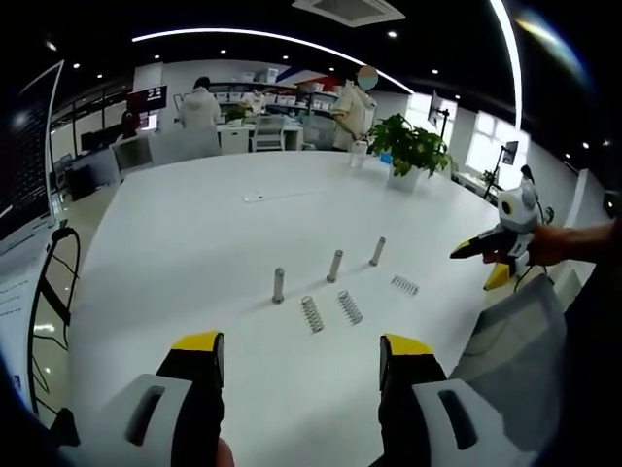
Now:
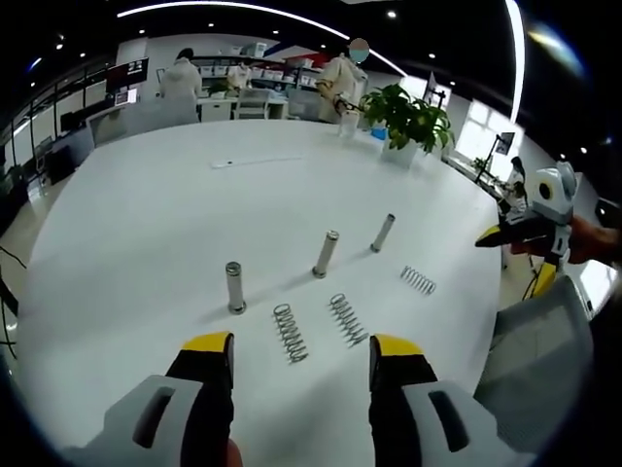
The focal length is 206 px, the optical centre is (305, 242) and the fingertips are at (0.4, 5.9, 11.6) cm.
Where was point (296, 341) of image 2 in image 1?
[316, 319]
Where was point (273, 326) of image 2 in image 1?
[301, 311]
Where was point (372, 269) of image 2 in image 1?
[371, 278]
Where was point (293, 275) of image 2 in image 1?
[313, 280]
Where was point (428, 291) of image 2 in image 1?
[414, 292]
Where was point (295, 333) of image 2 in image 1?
[316, 314]
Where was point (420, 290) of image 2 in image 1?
[407, 291]
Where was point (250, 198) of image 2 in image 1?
[279, 227]
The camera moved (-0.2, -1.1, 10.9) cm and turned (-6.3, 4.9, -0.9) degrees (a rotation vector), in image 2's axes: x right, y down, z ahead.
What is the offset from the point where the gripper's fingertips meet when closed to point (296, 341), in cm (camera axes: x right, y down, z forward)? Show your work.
Same point in image 1: (316, 319)
Lens distortion: small
Corrected for the turn = (316, 319) rotated by (6.3, -4.9, 0.9) degrees = (297, 294)
Disparity in y = 294 - 341 = -47 px
Pixels from centre = 294 - 242 = 52 px
Depth = (focal length * move down - pixels from centre * move ahead) / disparity = (206 * (-1.1) - 52 * 10.9) / (-47) = (-226.6 - 566.8) / (-47) = -793.4 / (-47) = 16.9 cm
Right of the camera: about -0.8 cm
Down from the camera: about 8.8 cm
From the fingertips = (right, down, depth) - fingertips = (-0.8, 8.8, 16.9) - (0.4, 5.9, 11.6) = (-1.2, 2.9, 5.3) cm
Would the fingertips close on that exact spot? no
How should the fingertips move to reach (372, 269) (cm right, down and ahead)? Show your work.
Same point in image 1: (371, 278)
Lens distortion: small
Corrected for the turn = (371, 278) rotated by (6.3, -4.9, 0.9) degrees = (351, 255)
Disparity in x = 351 - 372 = -21 px
Pixels from centre = 351 - 305 = 46 px
Depth = (focal length * move right - pixels from centre * move ahead) / disparity = (206 * (-0.2) - 46 * 10.9) / (-21) = (-41.2 - 501.4) / (-21) = -542.6 / (-21) = 25.8 cm
Right of the camera: about 8.8 cm
Down from the camera: about 3.6 cm
From the fingertips = (right, down, depth) - fingertips = (8.8, 3.6, 25.8) - (0.4, 5.9, 11.6) = (8.4, -2.3, 14.2) cm
Would the fingertips close on that exact spot? no
